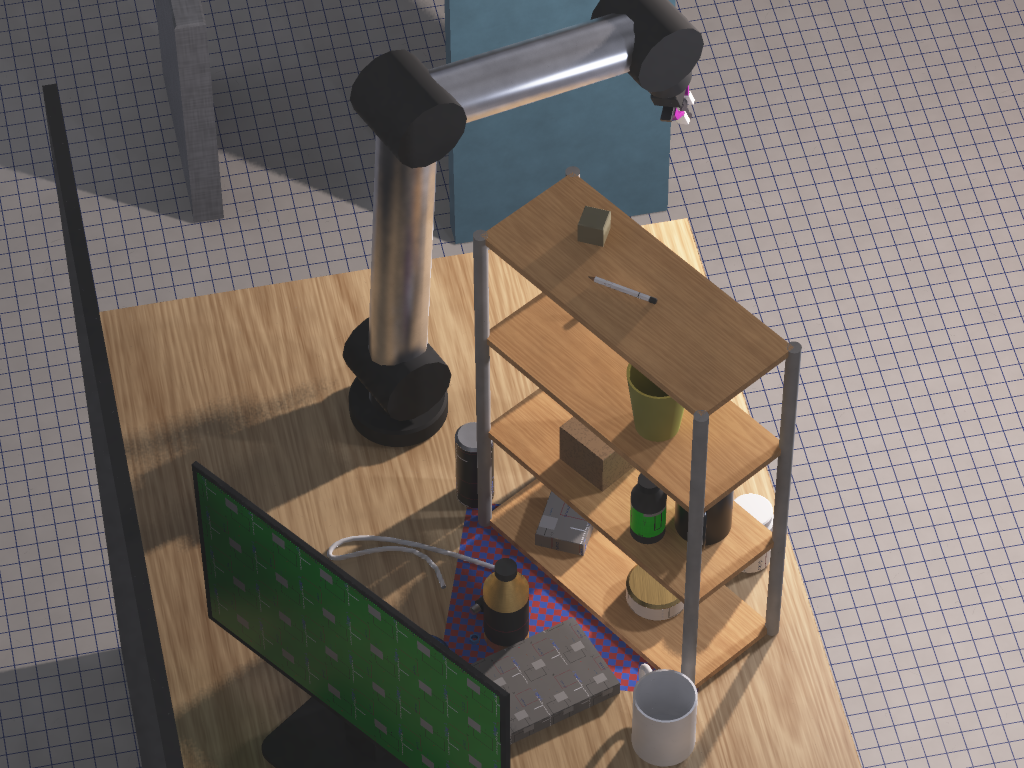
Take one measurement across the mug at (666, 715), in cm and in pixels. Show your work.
Actual span ~ 8.3 cm
Edges: (632, 713), (696, 717)
Span in the image = sqrt((696 - 632)**2 + (717 - 713)**2) = 64 px
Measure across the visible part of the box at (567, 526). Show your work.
Actual span ~ 7.2 cm
Edges: (541, 517), (590, 535)
Span in the image = sqrt((590 - 541)**2 + (535 - 517)**2) = 52 px
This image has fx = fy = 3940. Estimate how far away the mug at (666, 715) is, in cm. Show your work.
Depth = focal length * actual span / span in the image = 3940 * 8.3 / 64 = 511.0 cm
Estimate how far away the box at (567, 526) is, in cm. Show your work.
Depth = focal length * actual span / span in the image = 3940 * 7.2 / 52 = 545.5 cm
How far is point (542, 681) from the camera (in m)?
5.248
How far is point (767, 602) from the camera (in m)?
5.273
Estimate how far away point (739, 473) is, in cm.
498.8
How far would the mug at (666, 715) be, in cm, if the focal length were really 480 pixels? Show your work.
Depth = focal length * actual span / span in the image = 480 * 8.3 / 64 = 62.3 cm
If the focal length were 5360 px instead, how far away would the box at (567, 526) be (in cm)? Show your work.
Depth = focal length * actual span / span in the image = 5360 * 7.2 / 52 = 742.2 cm
